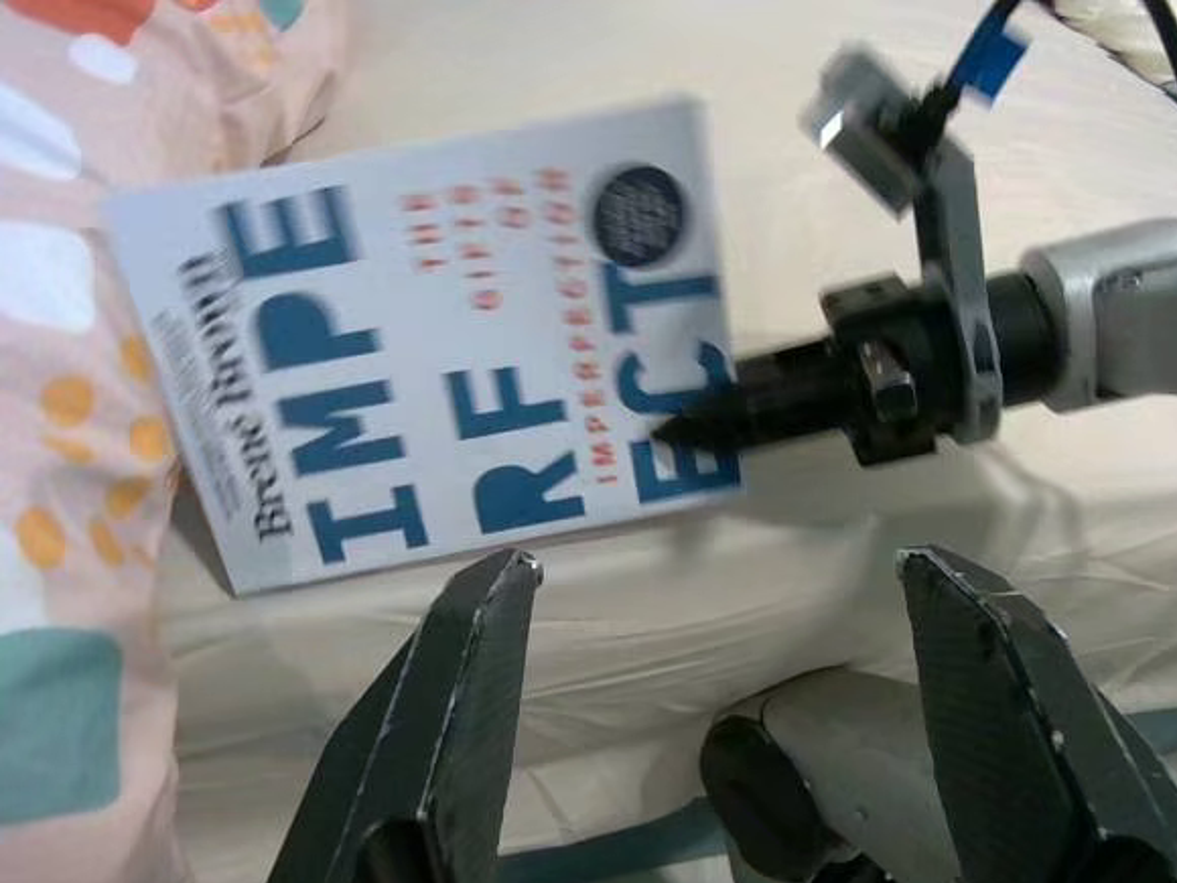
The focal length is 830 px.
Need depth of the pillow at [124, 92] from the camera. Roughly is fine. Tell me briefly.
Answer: 31 cm, roughly.
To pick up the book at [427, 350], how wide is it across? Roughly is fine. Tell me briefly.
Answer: The book at [427, 350]: about 19 cm.
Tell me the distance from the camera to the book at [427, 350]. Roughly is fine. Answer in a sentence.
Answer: Its depth is about 28 cm.
